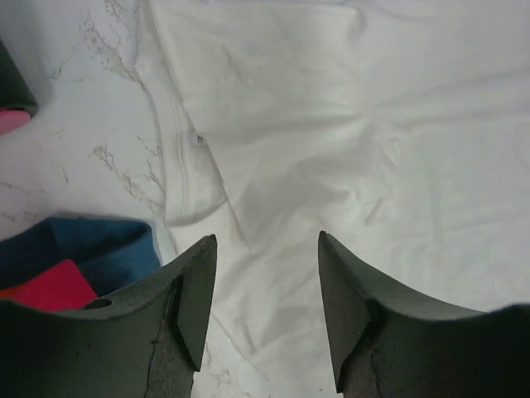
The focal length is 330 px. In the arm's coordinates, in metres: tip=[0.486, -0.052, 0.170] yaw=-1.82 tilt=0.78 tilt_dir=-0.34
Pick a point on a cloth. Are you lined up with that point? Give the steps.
Cloth: at (367, 122)
Where the gripper would land if it went straight down: (253, 202)
Offset right in the image ≈ 0.108 m
Offset up in the image ≈ 0.075 m
Image right, in the arm's axes = (cos(yaw), sin(yaw)) = (cos(-1.82), sin(-1.82)) = (-0.247, -0.969)
Image up, in the arm's axes = (-sin(yaw), cos(yaw)) = (0.969, -0.247)
Move = offset right × image right + offset up × image up = 0.108 × (-0.247, -0.969) + 0.075 × (0.969, -0.247) = (0.046, -0.123) m
Target = tip + move = (0.486, -0.052) + (0.046, -0.123) = (0.532, -0.175) m
Length of the move = √(0.046² + (-0.123)²) = 0.131 m
Lined up (within 0.02 m)? 0.131 ≥ 0.02, so no
